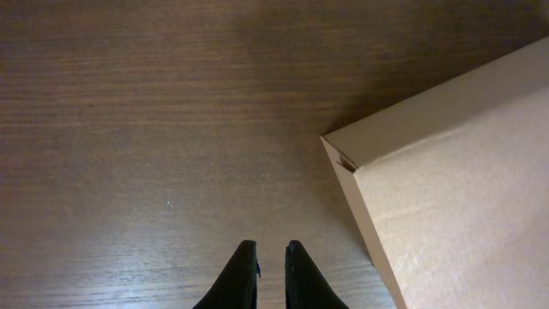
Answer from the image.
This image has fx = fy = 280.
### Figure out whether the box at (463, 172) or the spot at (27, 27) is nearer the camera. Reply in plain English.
the box at (463, 172)

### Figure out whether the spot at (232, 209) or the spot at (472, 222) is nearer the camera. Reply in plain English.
the spot at (472, 222)

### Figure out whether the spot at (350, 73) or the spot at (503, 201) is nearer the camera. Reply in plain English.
the spot at (503, 201)

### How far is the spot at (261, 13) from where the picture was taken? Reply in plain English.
20.9 cm or so.

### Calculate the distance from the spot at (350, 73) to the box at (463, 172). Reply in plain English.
They're about 11.6 cm apart.

